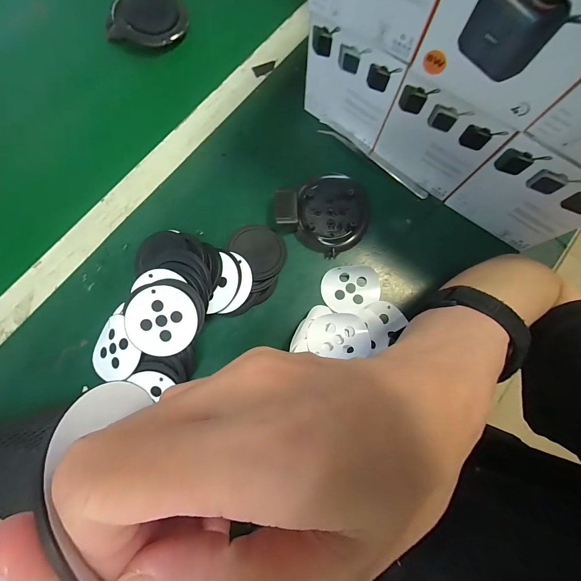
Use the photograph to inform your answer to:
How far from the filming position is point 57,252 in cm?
30.5

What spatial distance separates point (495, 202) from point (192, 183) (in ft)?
1.037

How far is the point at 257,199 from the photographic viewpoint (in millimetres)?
321

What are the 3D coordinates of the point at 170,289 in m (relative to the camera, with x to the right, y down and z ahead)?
(-0.108, -0.001, 0.261)

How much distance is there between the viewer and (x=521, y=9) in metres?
0.163

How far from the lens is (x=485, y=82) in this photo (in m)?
0.203

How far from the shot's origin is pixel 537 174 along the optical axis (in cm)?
23.6

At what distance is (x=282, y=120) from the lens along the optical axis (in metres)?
0.343

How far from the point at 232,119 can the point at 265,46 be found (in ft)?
0.371

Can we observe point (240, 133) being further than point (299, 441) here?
Yes

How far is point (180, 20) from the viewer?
1.211ft

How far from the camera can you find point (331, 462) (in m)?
0.066

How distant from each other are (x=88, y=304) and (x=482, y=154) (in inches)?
15.72

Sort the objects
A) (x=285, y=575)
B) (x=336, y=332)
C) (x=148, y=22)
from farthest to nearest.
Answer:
1. (x=148, y=22)
2. (x=336, y=332)
3. (x=285, y=575)

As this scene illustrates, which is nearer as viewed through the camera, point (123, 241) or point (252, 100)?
point (123, 241)

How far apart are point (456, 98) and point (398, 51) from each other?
0.191 ft

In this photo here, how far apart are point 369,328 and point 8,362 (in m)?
0.355

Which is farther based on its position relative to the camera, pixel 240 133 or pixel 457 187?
pixel 240 133

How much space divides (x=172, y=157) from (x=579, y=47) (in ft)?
1.115

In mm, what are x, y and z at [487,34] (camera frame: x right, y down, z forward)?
(123, -160, 180)

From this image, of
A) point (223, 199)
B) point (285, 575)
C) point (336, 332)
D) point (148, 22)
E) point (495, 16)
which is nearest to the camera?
point (285, 575)

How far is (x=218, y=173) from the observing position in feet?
1.083

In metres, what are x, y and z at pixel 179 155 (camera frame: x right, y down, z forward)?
(-0.127, -0.154, 0.330)
